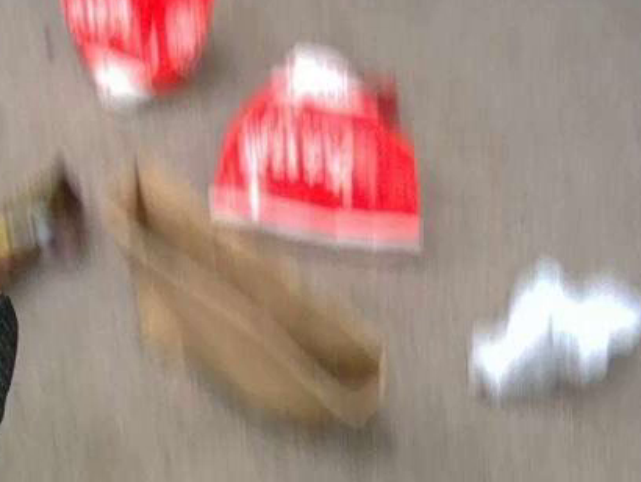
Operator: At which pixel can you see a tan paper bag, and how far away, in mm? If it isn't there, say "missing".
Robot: (241, 302), 400 mm
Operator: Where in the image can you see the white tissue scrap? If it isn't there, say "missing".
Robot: (554, 327)
